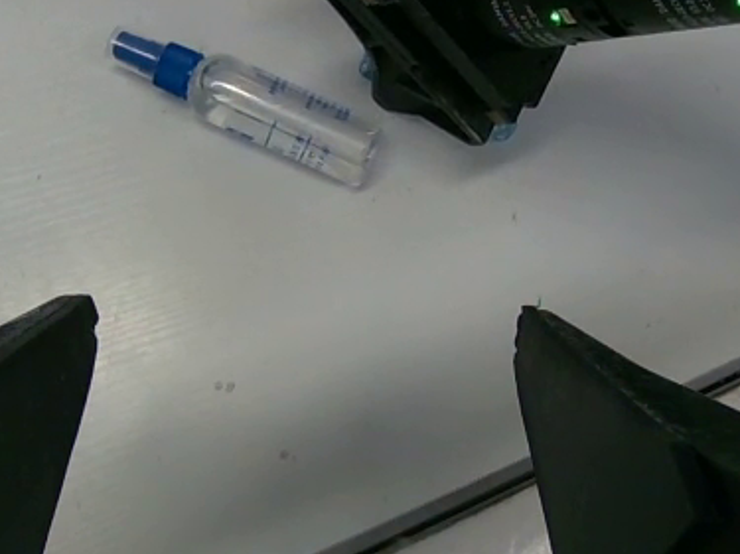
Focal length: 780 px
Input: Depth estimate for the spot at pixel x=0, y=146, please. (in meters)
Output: It's roughly 0.335 m from the lens.
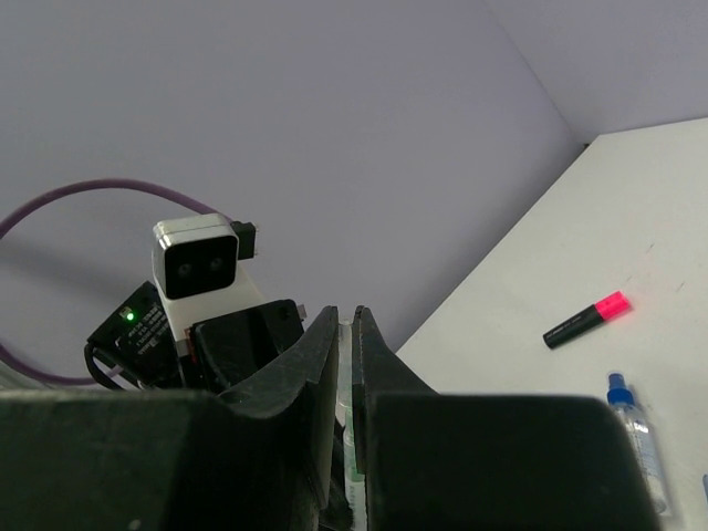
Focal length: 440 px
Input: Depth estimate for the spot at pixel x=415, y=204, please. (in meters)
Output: It's roughly 0.814 m from the lens.
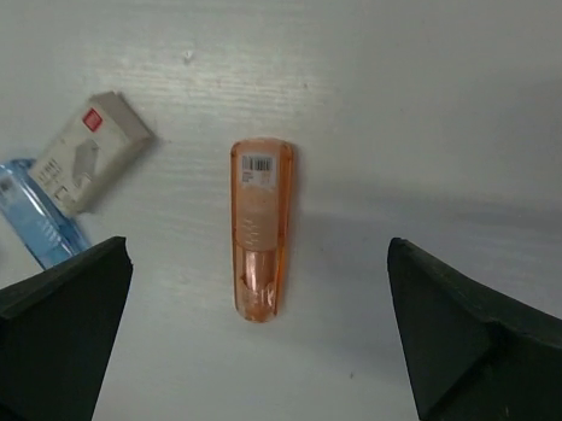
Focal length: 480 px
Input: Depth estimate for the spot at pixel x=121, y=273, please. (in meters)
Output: It's roughly 0.141 m from the lens.
